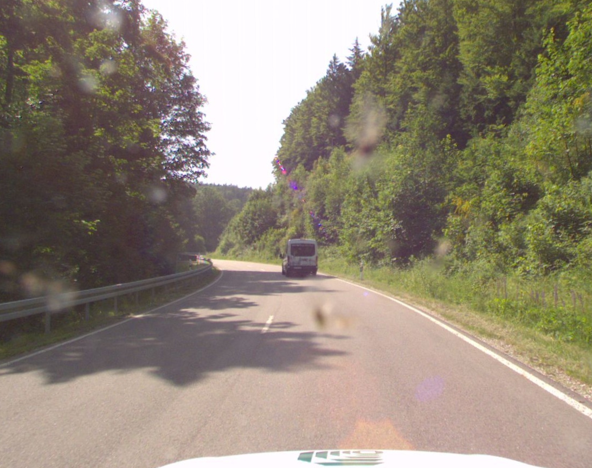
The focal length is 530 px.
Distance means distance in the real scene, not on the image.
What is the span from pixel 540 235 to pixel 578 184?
4.34 meters

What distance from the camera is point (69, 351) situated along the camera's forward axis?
29.6 ft

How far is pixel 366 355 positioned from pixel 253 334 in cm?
301

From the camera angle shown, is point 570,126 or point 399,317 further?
point 570,126

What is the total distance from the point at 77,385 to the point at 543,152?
19.9 meters

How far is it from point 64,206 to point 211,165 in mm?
37362

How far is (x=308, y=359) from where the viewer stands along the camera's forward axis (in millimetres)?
7635

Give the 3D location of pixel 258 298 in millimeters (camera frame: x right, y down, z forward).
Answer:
(-1261, 2242, 18496)

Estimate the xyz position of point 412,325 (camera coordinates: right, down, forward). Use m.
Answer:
(2.50, 1.90, 10.88)

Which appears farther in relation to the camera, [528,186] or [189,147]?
[189,147]

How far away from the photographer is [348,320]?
11921 mm

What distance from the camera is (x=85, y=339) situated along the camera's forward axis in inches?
405

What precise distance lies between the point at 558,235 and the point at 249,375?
14.0 m

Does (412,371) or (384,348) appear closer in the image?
(412,371)

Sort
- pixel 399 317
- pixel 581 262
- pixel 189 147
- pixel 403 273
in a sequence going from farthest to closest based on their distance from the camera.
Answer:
pixel 189 147
pixel 403 273
pixel 581 262
pixel 399 317

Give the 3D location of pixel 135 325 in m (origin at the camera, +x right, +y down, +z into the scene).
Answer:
(-3.57, 2.04, 12.09)

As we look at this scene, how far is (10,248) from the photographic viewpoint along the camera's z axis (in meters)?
14.9

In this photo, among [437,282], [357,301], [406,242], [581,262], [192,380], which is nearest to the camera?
[192,380]

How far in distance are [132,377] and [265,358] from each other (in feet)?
6.36

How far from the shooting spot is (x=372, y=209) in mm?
40092

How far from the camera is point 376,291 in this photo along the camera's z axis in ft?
67.0

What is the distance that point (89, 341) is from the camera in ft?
33.1

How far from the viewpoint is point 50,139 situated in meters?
14.9
